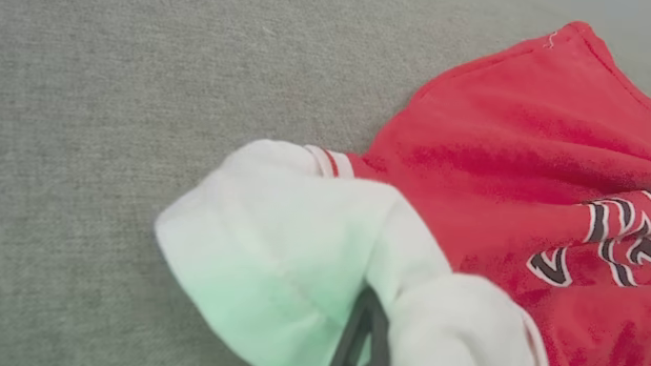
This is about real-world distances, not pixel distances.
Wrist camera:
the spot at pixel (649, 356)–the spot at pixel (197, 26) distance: 20.1 cm
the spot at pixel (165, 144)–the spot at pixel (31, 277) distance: 5.2 cm
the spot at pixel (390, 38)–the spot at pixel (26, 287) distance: 17.9 cm
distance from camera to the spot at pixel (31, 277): 12.8 cm
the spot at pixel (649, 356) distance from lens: 16.2 cm
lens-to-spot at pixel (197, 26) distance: 20.3 cm
